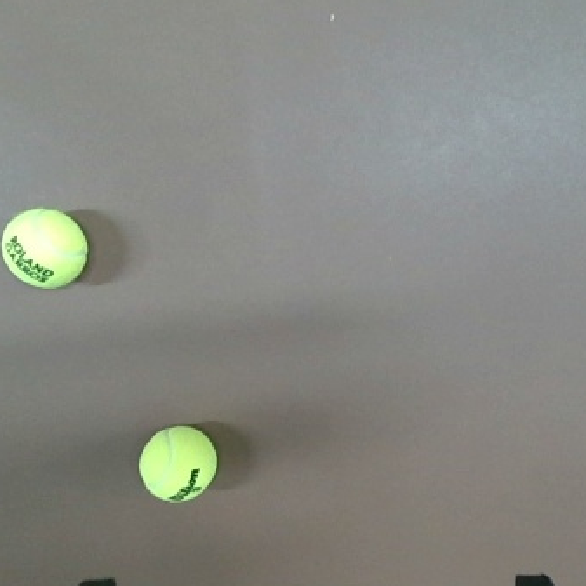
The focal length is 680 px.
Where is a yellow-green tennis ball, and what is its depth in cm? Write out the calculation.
Position in the image: (42, 240)
Edge pixels: (44, 209), (44, 287)
Apparent size = 287 - 209 = 78 px
Real size ~ 6.6 cm
Distance = focal length * real size / apparent size = 680 * 6.6 / 78 = 57.5 cm
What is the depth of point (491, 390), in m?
0.628
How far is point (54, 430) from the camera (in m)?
0.650
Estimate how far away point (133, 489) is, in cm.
66.0
